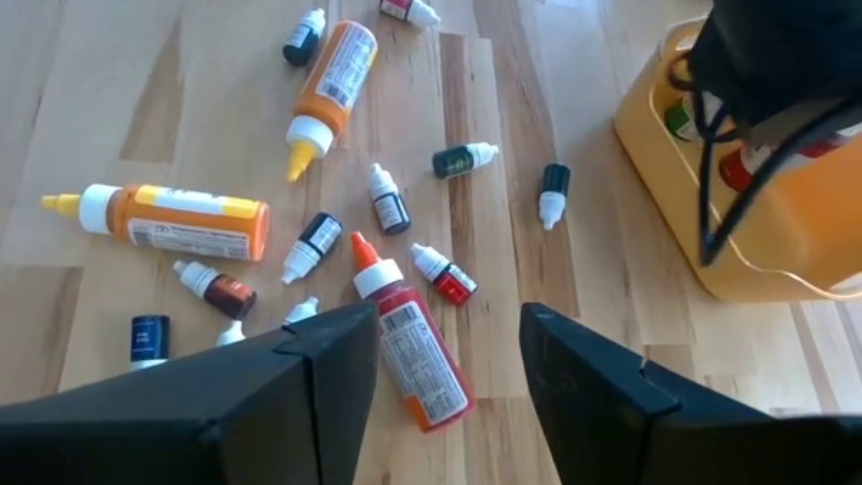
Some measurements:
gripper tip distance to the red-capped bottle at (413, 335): 15.3 cm
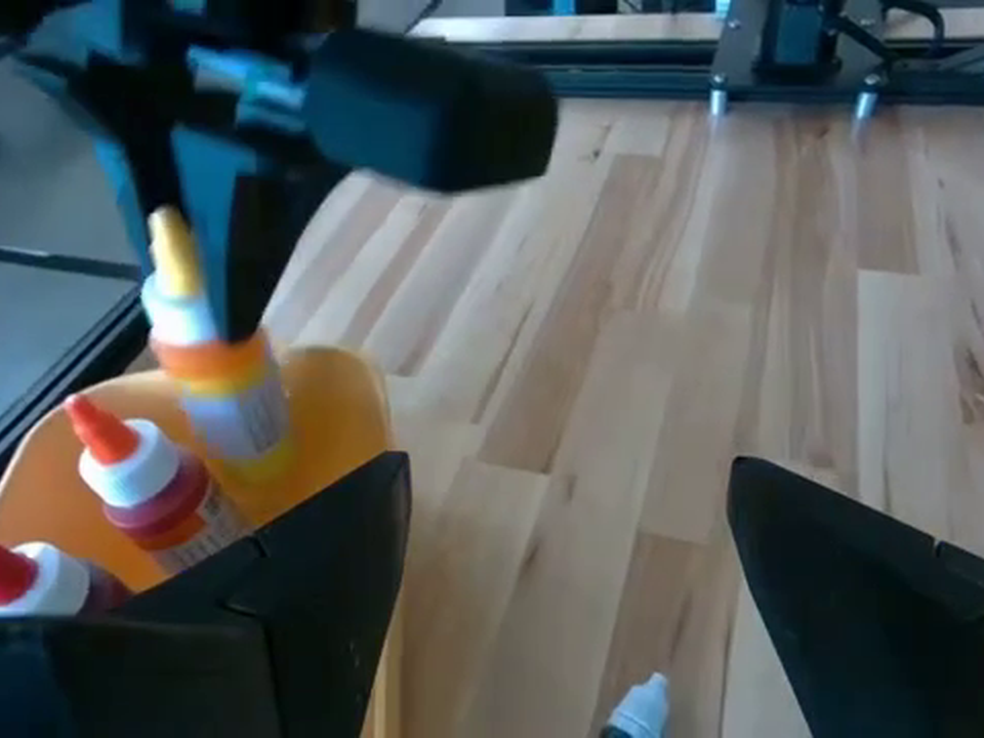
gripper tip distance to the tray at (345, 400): 18.0 cm
